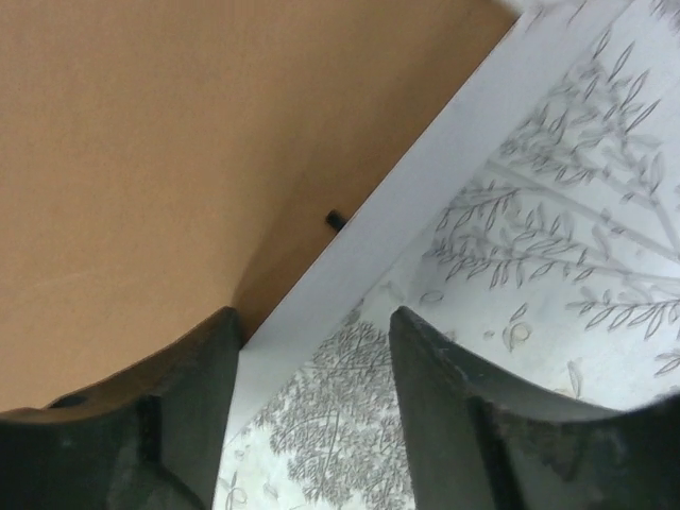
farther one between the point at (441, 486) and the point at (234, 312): the point at (234, 312)
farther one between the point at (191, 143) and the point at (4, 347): the point at (4, 347)
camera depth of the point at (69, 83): 15cm
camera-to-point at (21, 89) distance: 15cm
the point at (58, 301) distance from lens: 16cm
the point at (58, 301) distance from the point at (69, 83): 8cm
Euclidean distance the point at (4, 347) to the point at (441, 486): 17cm
